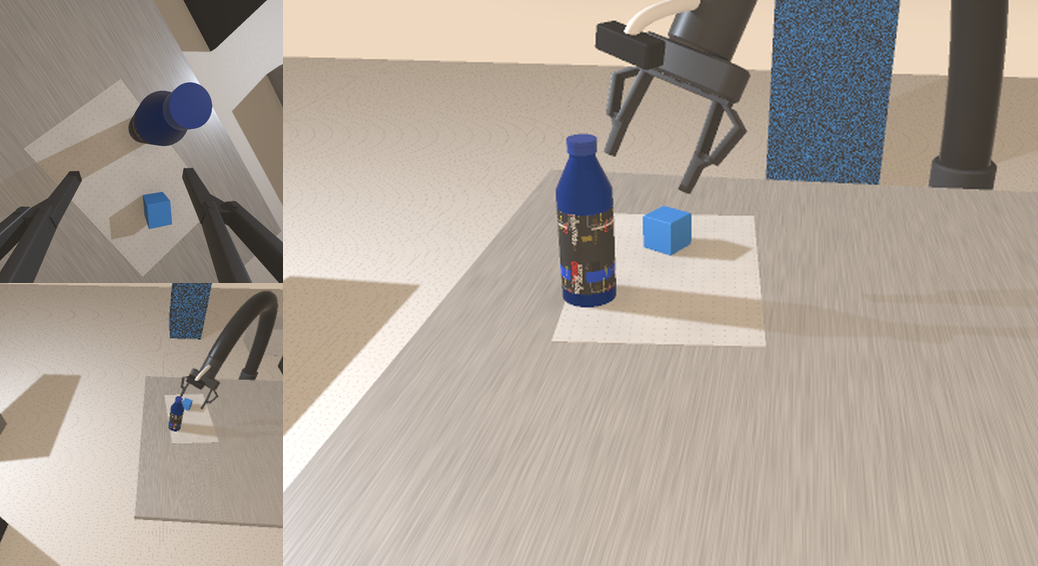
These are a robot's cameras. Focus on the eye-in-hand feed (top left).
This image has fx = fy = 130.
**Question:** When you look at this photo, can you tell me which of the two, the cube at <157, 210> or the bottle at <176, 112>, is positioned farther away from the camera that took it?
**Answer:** the cube

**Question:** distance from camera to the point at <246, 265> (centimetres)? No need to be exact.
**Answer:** 126 centimetres

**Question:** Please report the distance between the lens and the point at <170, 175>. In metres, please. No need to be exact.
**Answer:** 0.27 metres

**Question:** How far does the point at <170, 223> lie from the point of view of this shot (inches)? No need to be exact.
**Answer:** 9 inches

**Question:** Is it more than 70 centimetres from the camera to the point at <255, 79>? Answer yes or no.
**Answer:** yes

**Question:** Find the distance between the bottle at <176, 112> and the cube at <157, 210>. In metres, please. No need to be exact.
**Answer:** 0.19 metres

